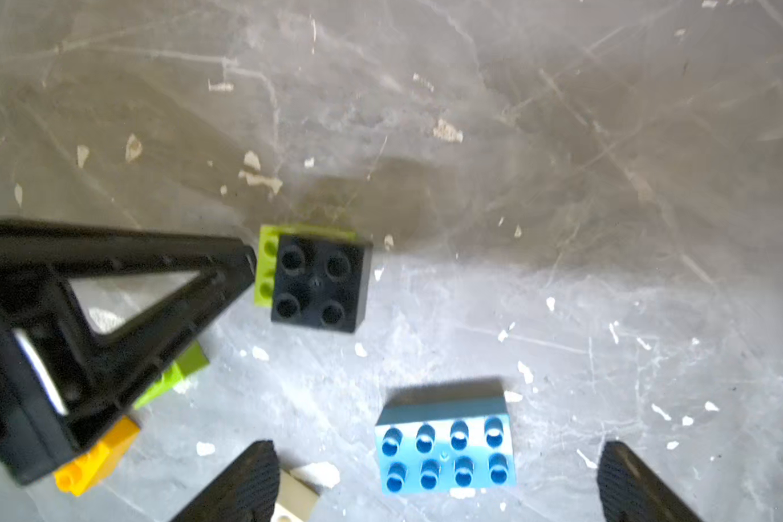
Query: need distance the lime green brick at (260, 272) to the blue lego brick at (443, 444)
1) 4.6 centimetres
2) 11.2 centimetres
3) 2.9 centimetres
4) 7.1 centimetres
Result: 2
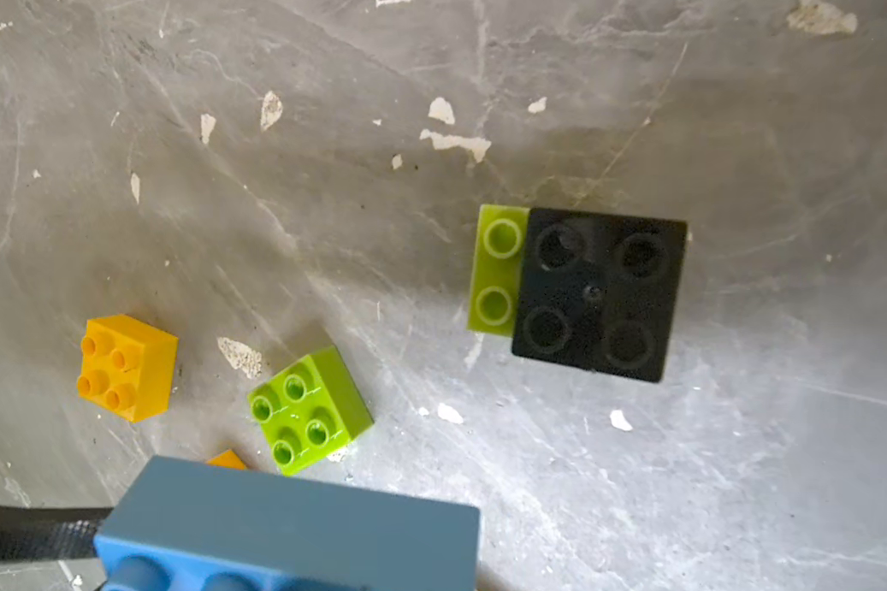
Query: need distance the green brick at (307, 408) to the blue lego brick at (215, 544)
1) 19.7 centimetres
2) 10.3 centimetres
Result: 2
